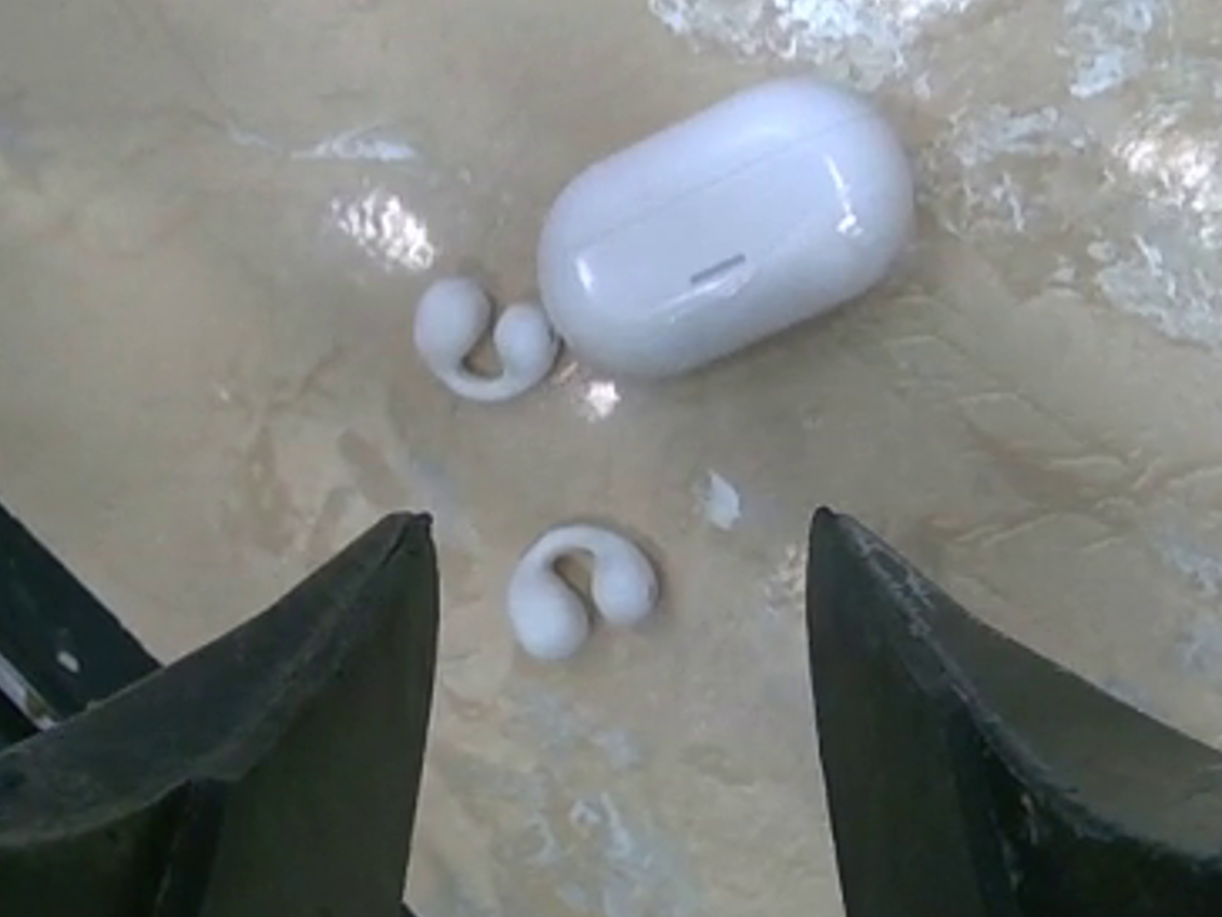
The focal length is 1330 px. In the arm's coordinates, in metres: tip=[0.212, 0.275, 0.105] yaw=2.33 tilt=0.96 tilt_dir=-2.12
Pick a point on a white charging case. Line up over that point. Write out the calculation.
White charging case: pixel (746, 220)
Going straight down, the gripper lands at: (803, 499)
Error right in the picture ≈ -0.004 m
Error up in the picture ≈ 0.047 m
Picture right, in the arm's axes = (cos(yaw), sin(yaw)) = (cos(2.33), sin(2.33)) = (-0.688, 0.725)
Picture up, in the arm's axes = (-sin(yaw), cos(yaw)) = (-0.725, -0.688)
Move = error right × picture right + error up × picture up = -0.004 × (-0.688, 0.725) + 0.047 × (-0.725, -0.688) = (-0.031, -0.035) m
Target = tip + move = (0.212, 0.275) + (-0.031, -0.035) = (0.181, 0.240) m
Length of the move = √((-0.031)² + (-0.035)²) = 0.047 m
Lined up before the move (within 0.02 m)? 0.047 ≥ 0.02, so no
